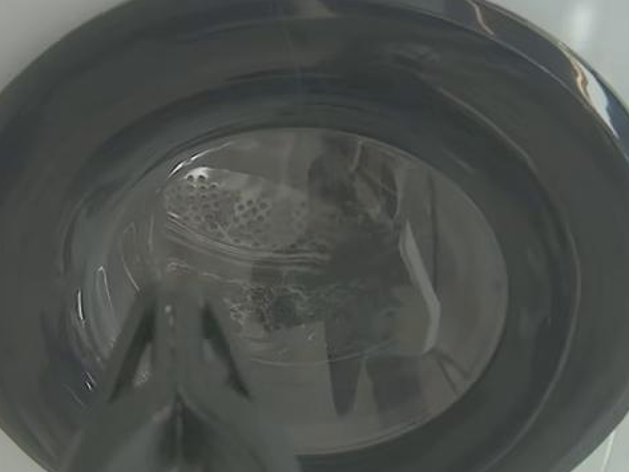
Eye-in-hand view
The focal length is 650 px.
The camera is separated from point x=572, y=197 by 39.4 centimetres.
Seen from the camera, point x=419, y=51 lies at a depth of 35.9 centimetres.
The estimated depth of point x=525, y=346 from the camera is 47.1 centimetres.
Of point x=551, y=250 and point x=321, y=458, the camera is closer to point x=551, y=250.
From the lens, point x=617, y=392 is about 46.9 centimetres away.
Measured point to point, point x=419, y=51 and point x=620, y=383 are 26.2 centimetres apart.
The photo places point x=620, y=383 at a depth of 46.3 centimetres.
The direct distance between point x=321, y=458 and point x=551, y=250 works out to 25.7 centimetres.
